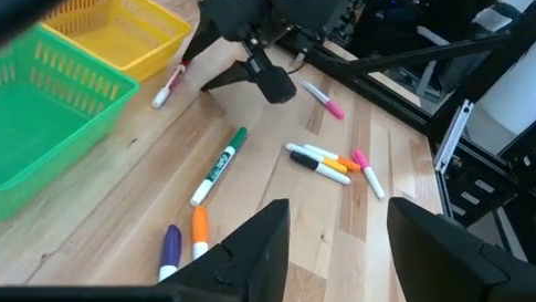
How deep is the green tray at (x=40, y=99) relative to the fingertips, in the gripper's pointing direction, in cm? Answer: 22.3 cm
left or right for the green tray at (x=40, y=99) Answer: left
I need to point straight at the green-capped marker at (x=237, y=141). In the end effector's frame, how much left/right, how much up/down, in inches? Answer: left 3.7 in and down 2.8 in
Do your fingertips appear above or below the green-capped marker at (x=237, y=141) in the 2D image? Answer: below
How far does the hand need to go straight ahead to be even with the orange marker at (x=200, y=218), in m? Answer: 0.179 m
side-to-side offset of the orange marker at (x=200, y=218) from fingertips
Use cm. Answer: left 10.6 cm
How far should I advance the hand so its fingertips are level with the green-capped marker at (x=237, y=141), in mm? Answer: 294 mm
